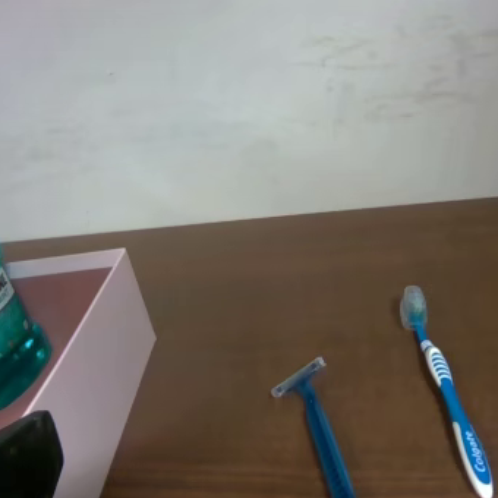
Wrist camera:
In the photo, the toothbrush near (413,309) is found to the right of the gripper.
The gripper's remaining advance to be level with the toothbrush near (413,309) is 10.4 inches.
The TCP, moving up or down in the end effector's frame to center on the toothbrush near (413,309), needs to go 4.9 inches down.
